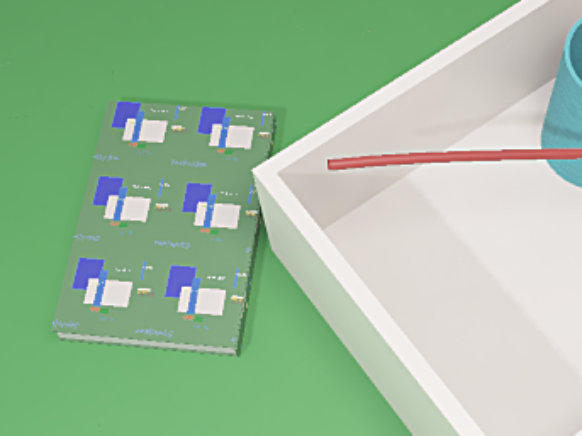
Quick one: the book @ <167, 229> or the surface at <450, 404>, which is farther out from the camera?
book @ <167, 229>

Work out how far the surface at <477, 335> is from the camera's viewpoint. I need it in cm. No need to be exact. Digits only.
68

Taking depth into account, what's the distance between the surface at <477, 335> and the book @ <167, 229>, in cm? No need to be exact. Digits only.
24

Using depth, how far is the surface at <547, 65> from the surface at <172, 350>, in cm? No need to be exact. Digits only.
36

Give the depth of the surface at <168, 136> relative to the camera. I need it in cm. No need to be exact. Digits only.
76

